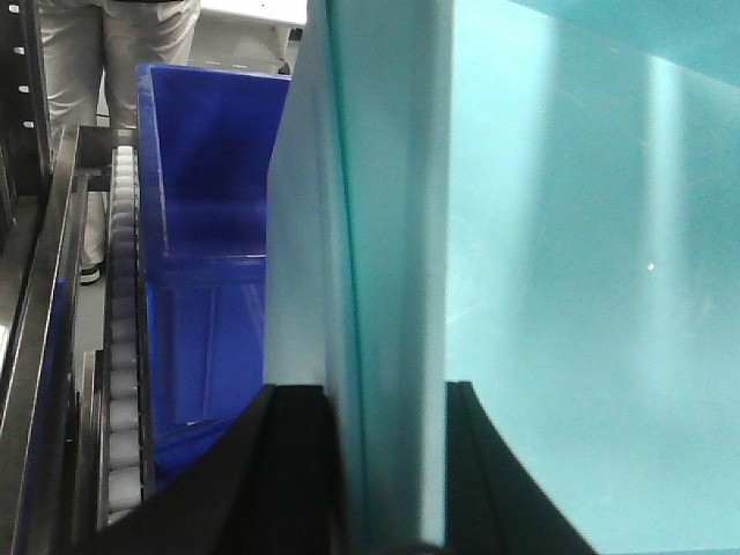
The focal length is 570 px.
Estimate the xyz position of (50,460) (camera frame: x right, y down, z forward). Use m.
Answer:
(-0.223, 0.152, 0.418)

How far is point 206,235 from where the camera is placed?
2.457 ft

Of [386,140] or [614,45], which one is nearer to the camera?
[386,140]

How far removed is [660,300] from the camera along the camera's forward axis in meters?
0.234

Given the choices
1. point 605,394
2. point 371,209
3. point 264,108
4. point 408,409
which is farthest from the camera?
point 264,108

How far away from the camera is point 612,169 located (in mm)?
236

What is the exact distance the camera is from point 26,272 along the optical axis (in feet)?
1.729

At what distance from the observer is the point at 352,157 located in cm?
11.4

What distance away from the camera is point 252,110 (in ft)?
2.533

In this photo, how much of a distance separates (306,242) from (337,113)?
0.042m

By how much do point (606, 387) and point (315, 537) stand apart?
18.0 cm

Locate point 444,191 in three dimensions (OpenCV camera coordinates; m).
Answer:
(0.012, -0.008, 0.079)

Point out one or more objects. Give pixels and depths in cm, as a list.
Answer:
- bin wall [555,288]: 22.3 cm

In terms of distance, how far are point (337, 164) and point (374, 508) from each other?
0.217 ft

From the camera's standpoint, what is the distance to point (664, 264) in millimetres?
236

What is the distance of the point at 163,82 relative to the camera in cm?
72.9

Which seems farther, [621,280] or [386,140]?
[621,280]

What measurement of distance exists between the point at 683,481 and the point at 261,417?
0.204m
